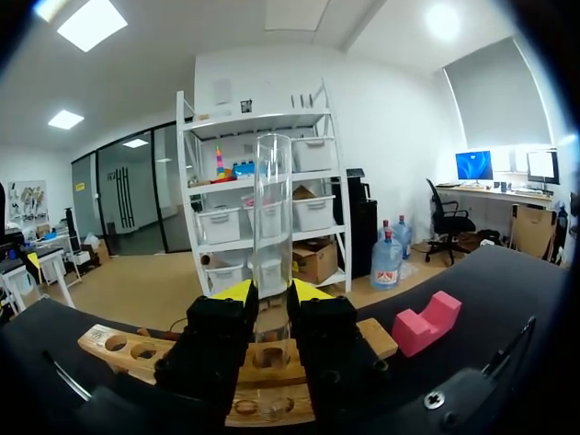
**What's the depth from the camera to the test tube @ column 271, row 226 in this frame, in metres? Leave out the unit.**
0.116

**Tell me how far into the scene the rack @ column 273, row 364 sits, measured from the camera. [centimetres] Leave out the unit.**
8.7

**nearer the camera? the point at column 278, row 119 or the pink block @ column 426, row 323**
pink block @ column 426, row 323

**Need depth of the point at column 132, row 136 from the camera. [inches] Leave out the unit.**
95.2

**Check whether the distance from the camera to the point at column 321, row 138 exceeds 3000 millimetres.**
No.

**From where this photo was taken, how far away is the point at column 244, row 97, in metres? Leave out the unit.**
1.598

